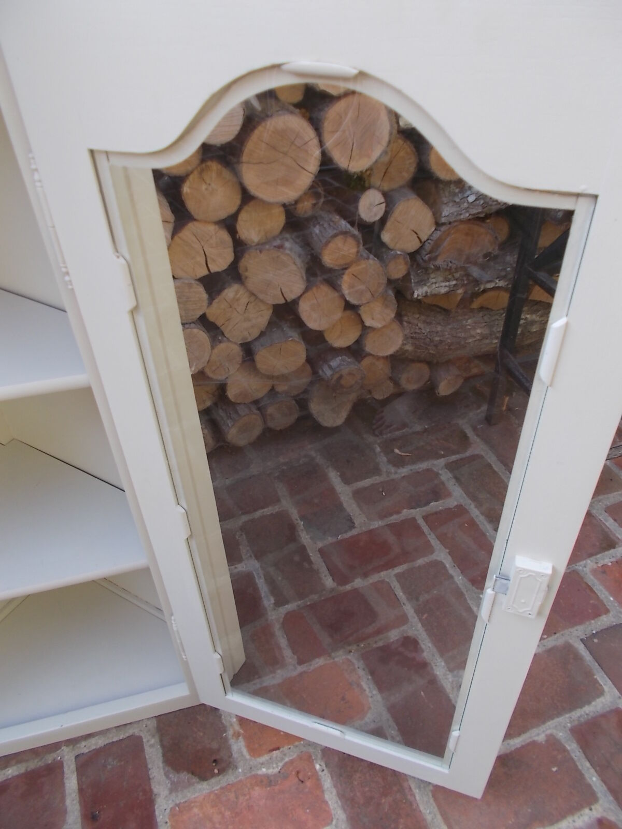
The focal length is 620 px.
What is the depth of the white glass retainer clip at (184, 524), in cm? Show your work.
Edges: (179, 505), (187, 539)
Physical span ≈ 3.7 cm
Span in the image = sqrt((187 - 179)^2 + (539 - 505)^2) = 35 px
Depth = focal length * physical span / span in the image = 620 * 3.7 / 35 = 65.5 cm
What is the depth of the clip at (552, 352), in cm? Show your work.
Edges: (564, 317), (545, 386)
Physical span ≈ 4.5 cm
Span in the image = sqrt((564 - 545)^2 + (386 - 317)^2) = 72 px
Depth = focal length * physical span / span in the image = 620 * 4.5 / 72 = 38.8 cm
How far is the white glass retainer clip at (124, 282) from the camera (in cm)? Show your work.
Edges: (120, 255), (132, 311)
Physical span ≈ 4.4 cm
Span in the image = sqrt((132 - 120)^2 + (311 - 255)^2) = 57 px
Depth = focal length * physical span / span in the image = 620 * 4.4 / 57 = 47.9 cm
